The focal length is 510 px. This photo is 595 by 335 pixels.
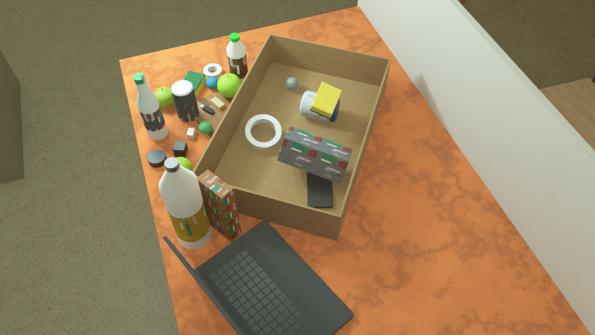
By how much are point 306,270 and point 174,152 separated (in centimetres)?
52.9

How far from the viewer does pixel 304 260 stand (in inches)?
50.49

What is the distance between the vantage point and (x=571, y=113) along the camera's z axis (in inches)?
80.54

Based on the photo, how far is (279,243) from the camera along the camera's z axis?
51.57 inches

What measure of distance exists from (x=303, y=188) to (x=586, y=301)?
2.417 ft

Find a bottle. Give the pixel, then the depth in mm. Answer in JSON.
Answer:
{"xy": [184, 205], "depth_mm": 1150}

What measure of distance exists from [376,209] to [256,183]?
34.0 cm

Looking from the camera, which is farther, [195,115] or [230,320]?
[195,115]

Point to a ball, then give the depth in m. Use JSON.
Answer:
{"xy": [212, 83], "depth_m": 1.633}

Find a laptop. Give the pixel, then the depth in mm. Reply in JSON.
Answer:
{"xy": [268, 287], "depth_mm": 1238}

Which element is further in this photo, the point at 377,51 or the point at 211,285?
the point at 377,51

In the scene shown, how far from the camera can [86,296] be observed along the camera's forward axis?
2.07 meters

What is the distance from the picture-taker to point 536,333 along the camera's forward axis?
118.2 centimetres

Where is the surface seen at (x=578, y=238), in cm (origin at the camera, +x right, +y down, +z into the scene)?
(62.5, 15.7, 113.1)

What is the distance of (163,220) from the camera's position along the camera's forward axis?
53.78 inches

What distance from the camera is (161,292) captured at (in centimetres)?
208.1

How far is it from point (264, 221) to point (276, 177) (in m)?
0.15

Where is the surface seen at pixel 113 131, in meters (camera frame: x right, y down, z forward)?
(-0.939, -0.185, 2.603)

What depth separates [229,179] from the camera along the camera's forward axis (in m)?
1.44

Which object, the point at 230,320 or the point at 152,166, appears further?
the point at 152,166
